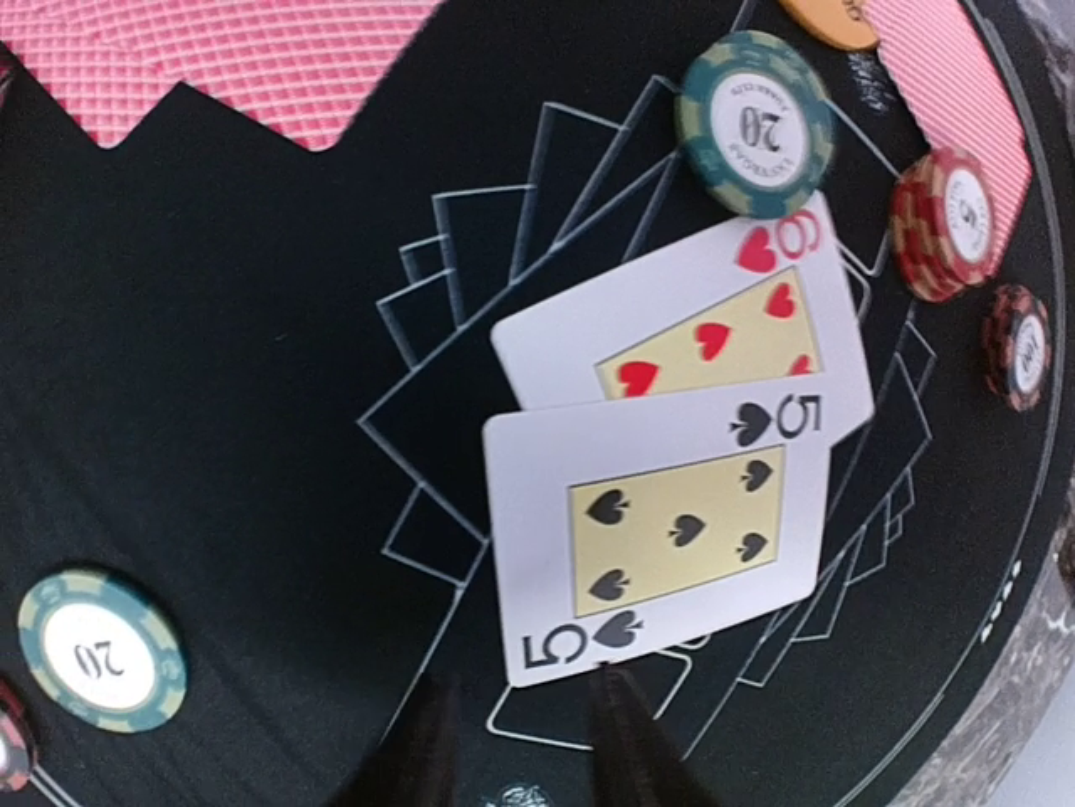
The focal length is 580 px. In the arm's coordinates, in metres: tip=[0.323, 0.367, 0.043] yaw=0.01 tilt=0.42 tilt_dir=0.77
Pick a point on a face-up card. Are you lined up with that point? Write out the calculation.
Face-up card: pixel (659, 520)
Spot straight below the gripper: (491, 634)
Offset right in the image ≈ 0.038 m
Offset up in the image ≈ 0.022 m
Image right, in the arm's axes = (cos(yaw), sin(yaw)) = (cos(0.01), sin(0.01)) = (1.000, 0.010)
Image up, in the arm's axes = (-sin(yaw), cos(yaw)) = (-0.010, 1.000)
Move = offset right * image right + offset up * image up = 0.038 * (1.000, 0.010) + 0.022 * (-0.010, 1.000) = (0.038, 0.022) m
Target = tip + move = (0.323, 0.367) + (0.038, 0.022) = (0.361, 0.389) m
Length of the move = sqrt(0.038^2 + 0.022^2) = 0.044 m
Lined up (within 0.02 m)? 0.044 >= 0.02, so no
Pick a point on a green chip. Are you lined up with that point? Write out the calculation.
Green chip: pixel (751, 105)
Spot straight below the gripper: (491, 634)
Offset right in the image ≈ 0.055 m
Offset up in the image ≈ 0.112 m
Image right, in the arm's axes = (cos(yaw), sin(yaw)) = (cos(0.01), sin(0.01)) = (1.000, 0.010)
Image up, in the arm's axes = (-sin(yaw), cos(yaw)) = (-0.010, 1.000)
Move = offset right * image right + offset up * image up = 0.055 * (1.000, 0.010) + 0.112 * (-0.010, 1.000) = (0.054, 0.113) m
Target = tip + move = (0.323, 0.367) + (0.054, 0.113) = (0.377, 0.480) m
Length of the move = sqrt(0.054^2 + 0.113^2) = 0.125 m
Lined up (within 0.02 m)? 0.125 >= 0.02, so no
